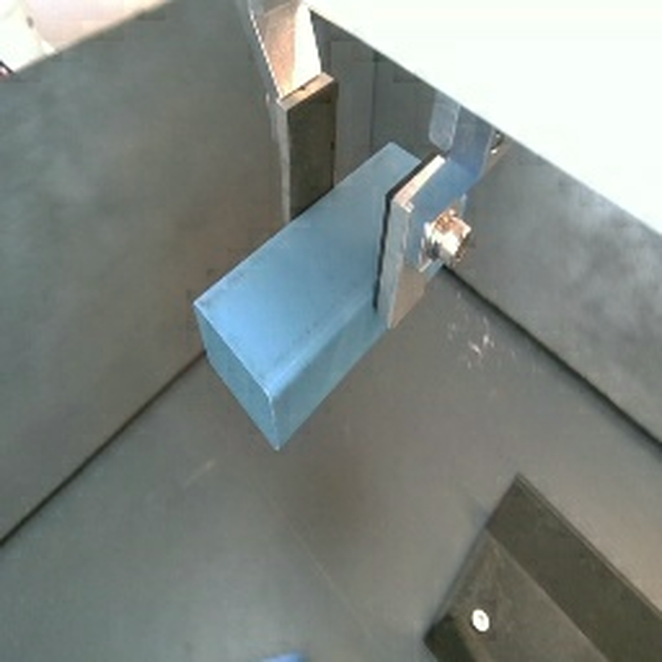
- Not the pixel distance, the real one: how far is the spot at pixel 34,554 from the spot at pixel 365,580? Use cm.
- About 24.5 cm apart.
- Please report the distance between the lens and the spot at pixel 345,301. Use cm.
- It's 13.7 cm away.
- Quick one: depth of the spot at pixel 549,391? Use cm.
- I'd say 36.4 cm.
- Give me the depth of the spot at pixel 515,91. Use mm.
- Around 67 mm.
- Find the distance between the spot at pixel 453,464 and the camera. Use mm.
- About 332 mm.
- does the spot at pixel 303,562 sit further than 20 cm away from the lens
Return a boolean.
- true
